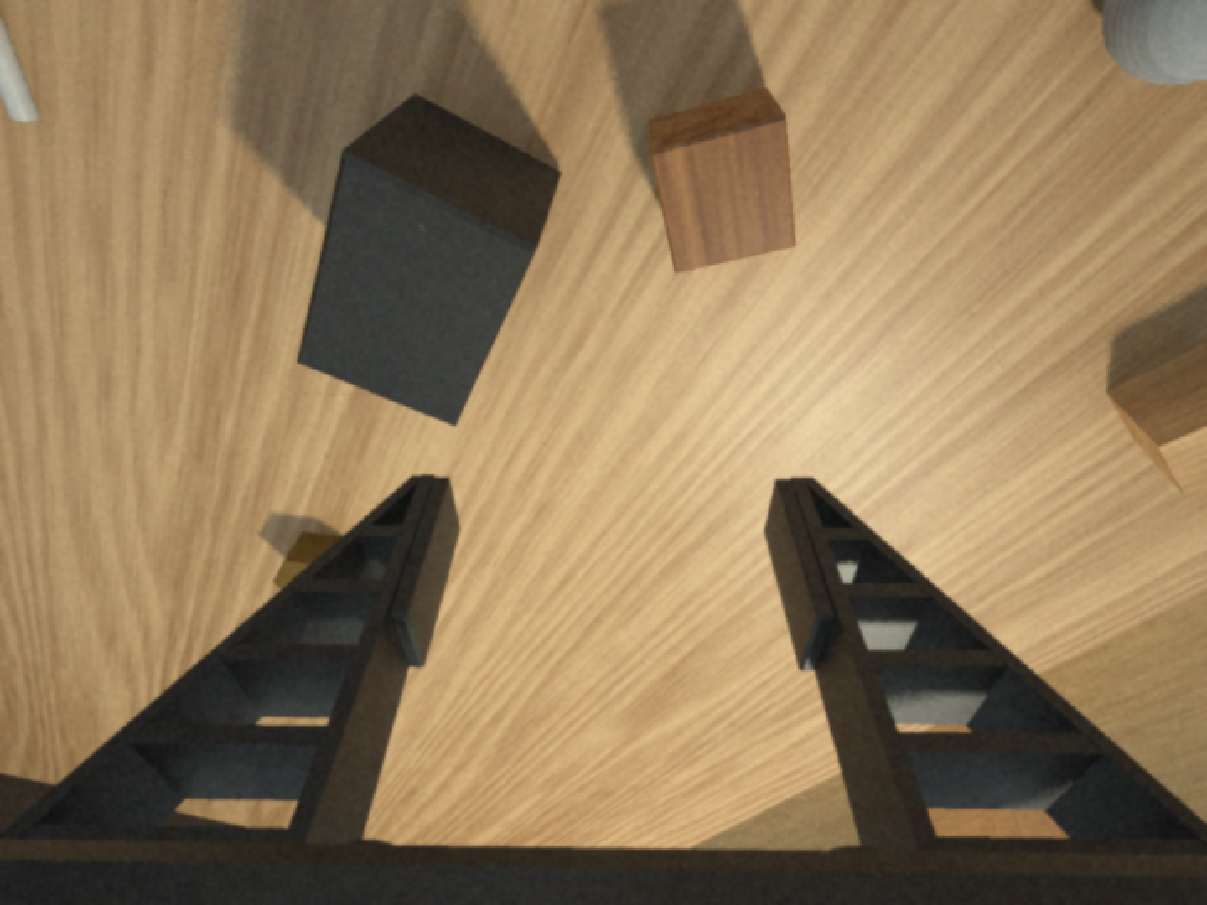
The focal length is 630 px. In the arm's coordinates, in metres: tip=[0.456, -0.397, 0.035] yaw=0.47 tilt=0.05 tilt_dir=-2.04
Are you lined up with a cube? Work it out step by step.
Cube: at (723, 180)
Spot straight below the gripper: (626, 245)
Gap right in the picture ≈ 0.022 m
Gap up in the picture ≈ 0.028 m
Picture right, in the arm's axes = (cos(yaw), sin(yaw)) = (cos(0.47), sin(0.47)) = (0.892, 0.453)
Picture up, in the arm's axes = (-sin(yaw), cos(yaw)) = (-0.453, 0.892)
Move = gap right × picture right + gap up × picture up = 0.022 × (0.892, 0.453) + 0.028 × (-0.453, 0.892) = (0.007, 0.035) m
Goal = tip + move = (0.456, -0.397) + (0.007, 0.035) = (0.463, -0.362) m
Length of the move = √(0.007² + 0.035²) = 0.036 m
Lined up (within 0.02 m)? 0.036 ≥ 0.02, so no
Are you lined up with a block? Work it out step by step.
Block: at (423, 257)
Spot straight below the gripper: (626, 245)
Gap right in the picture ≈ -0.042 m
Gap up in the picture ≈ 0.018 m
Picture right, in the arm's axes = (cos(yaw), sin(yaw)) = (cos(0.47), sin(0.47)) = (0.892, 0.453)
Picture up, in the arm's axes = (-sin(yaw), cos(yaw)) = (-0.453, 0.892)
Move = gap right × picture right + gap up × picture up = -0.042 × (0.892, 0.453) + 0.018 × (-0.453, 0.892) = (-0.046, -0.003) m
Goal = tip + move = (0.456, -0.397) + (-0.046, -0.003) = (0.410, -0.400) m
Length of the move = √((-0.046)² + (-0.003)²) = 0.046 m
Lined up (within 0.02 m)? 0.046 ≥ 0.02, so no
